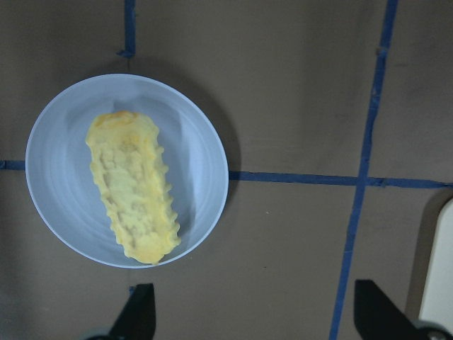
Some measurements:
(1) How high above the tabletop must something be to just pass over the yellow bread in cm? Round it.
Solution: 5
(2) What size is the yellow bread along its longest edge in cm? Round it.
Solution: 15
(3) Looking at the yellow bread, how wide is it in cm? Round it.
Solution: 6
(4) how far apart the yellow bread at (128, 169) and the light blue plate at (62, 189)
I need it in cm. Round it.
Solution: 10
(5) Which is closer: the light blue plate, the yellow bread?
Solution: yellow bread
